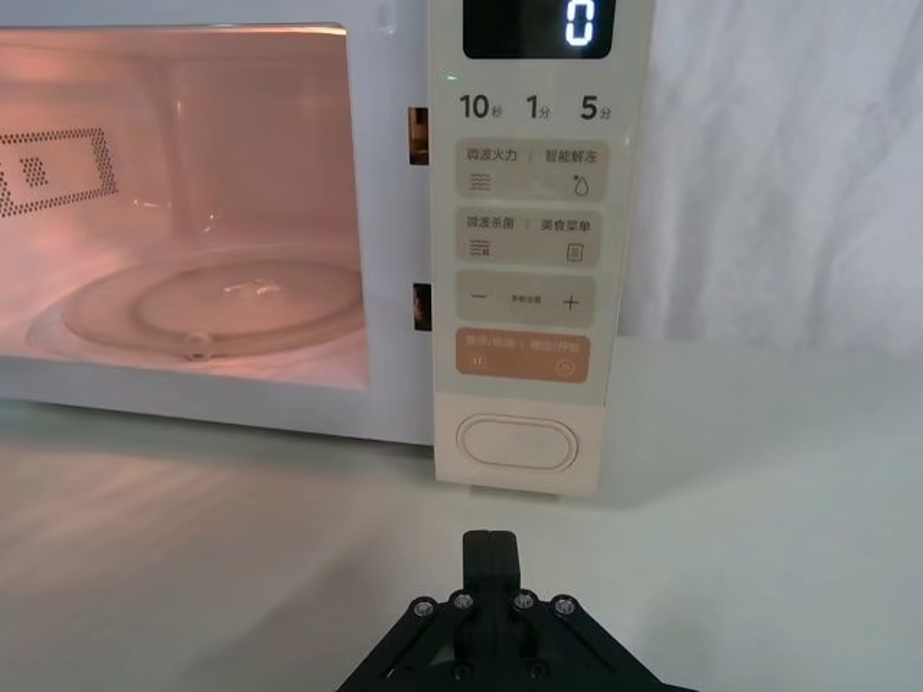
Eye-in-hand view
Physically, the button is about 5.7 centimeters in length.
